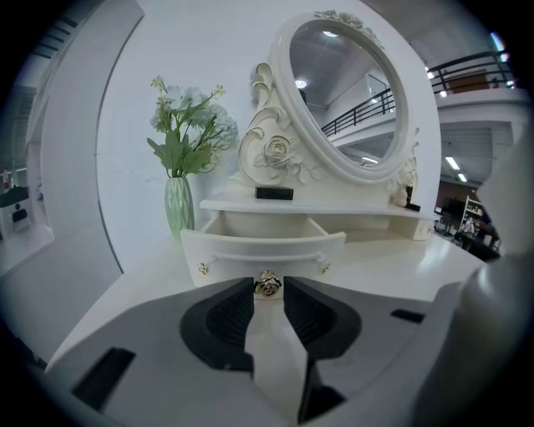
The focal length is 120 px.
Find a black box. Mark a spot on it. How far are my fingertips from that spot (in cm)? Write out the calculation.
Where the fingertips would meet: at (276, 271), depth ≈ 11.0 cm
Black box: at (273, 193), depth ≈ 20.6 cm
Ahead = object depth - fingertip depth = 20.6 - 11.0 = 9.6 cm
Right of the fingertips ≈ 0.0 cm
Down from the fingertips ≈ -8.7 cm
Total distance = sqrt(ahead^2 + right^2 + down^2) = sqrt(9.6^2 + 0.0^2 + (-8.7)^2) = 13.0 cm
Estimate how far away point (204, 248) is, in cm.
10.8
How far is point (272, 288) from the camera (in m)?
0.10
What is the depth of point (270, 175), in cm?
28.7
